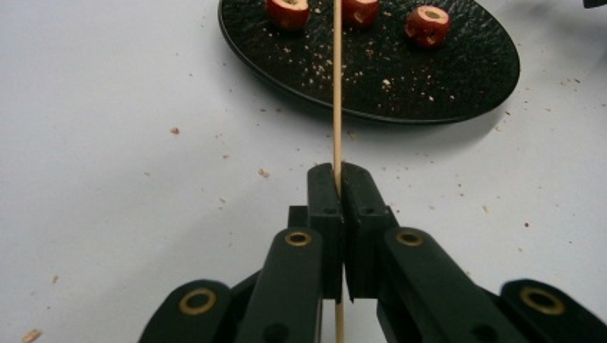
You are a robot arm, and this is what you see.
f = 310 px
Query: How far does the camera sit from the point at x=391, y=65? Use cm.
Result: Maybe 21.1 cm.
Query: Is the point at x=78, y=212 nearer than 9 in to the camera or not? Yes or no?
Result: yes
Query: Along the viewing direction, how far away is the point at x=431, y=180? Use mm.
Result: 168 mm, roughly.
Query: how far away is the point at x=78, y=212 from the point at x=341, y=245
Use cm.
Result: It comes to 12.1 cm.
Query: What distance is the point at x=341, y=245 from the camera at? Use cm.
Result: I'd estimate 8.0 cm.
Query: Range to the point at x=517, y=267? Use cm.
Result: 14.3 cm from the camera.
